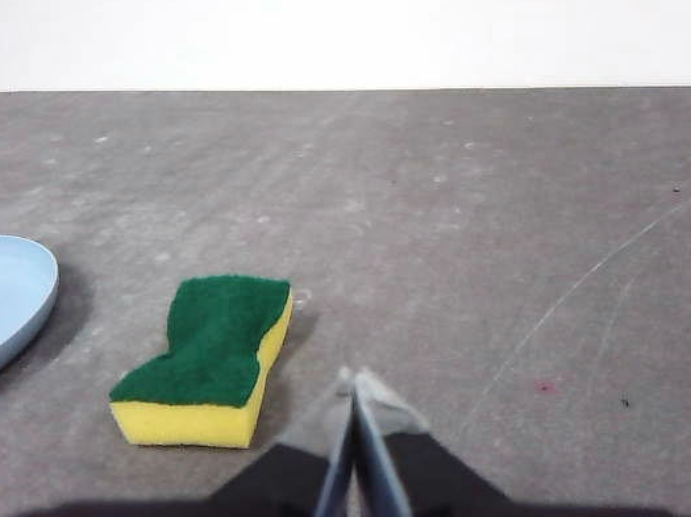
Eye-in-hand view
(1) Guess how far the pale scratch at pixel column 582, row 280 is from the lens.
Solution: 373 millimeters
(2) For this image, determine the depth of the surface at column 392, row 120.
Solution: 677 millimeters
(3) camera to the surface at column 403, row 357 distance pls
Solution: 327 millimeters
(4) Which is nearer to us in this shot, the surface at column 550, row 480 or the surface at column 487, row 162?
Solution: the surface at column 550, row 480
